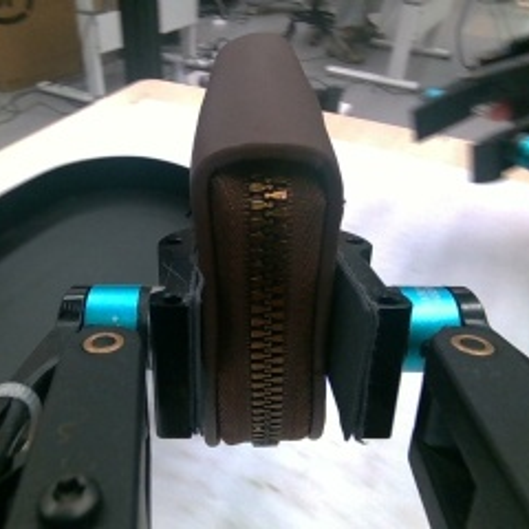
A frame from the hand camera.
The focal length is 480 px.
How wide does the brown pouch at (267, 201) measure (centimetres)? About 2.4 centimetres.
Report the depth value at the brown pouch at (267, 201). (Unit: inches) Close to 3.1 inches.
